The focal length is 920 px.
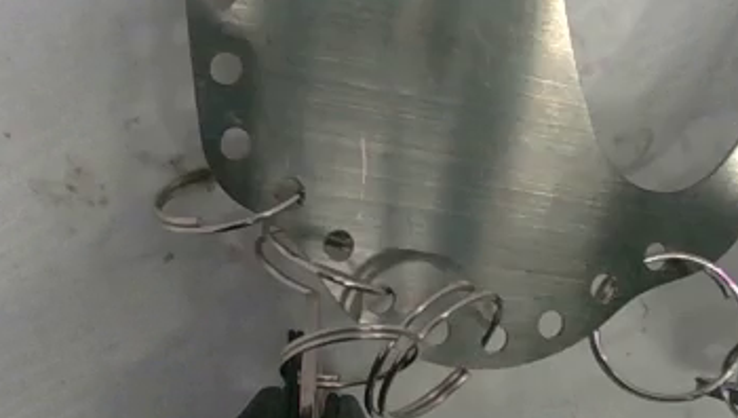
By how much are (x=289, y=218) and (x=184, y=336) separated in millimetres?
25

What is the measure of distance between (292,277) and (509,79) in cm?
4.6

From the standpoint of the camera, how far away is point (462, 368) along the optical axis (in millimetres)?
157

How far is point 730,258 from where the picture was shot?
0.175 meters

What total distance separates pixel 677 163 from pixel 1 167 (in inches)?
4.46

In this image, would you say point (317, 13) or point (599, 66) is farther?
point (599, 66)

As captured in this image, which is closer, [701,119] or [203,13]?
[203,13]

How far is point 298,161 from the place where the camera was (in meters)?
0.140

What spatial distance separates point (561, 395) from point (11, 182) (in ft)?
0.336

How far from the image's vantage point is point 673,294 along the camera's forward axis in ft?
0.566

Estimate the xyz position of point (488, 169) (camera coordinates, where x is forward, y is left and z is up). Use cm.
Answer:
(14.9, -1.9, 0.6)

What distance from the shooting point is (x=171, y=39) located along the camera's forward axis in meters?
0.133

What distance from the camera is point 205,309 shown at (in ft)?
0.464

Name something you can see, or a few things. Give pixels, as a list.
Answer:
- keyring [431, 326]

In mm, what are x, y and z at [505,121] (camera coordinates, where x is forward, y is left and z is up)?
(149, -22, 14)

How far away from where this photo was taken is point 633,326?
170 mm

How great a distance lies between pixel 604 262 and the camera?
16.0 centimetres
